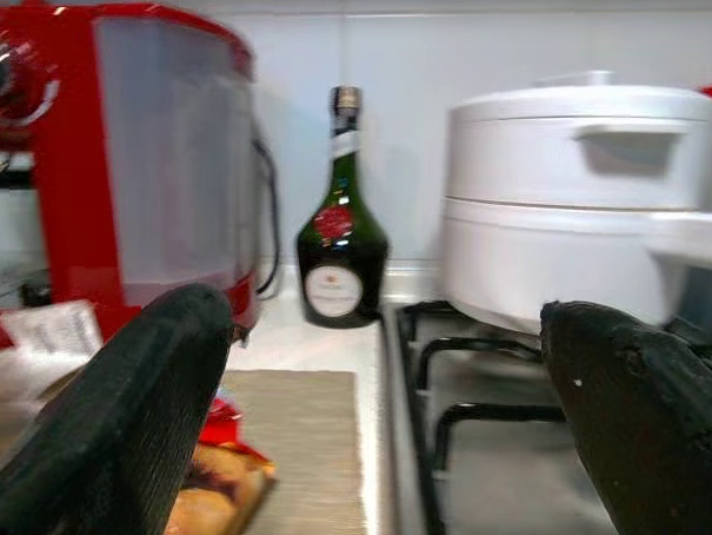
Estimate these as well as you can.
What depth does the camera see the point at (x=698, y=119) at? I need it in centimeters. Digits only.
31.1
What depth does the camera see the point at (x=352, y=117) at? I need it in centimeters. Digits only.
46.7
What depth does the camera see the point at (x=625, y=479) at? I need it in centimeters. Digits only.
7.4
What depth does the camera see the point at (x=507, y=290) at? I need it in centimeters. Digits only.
34.8
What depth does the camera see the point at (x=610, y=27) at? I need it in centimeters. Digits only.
51.6
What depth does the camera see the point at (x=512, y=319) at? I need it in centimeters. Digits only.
35.0
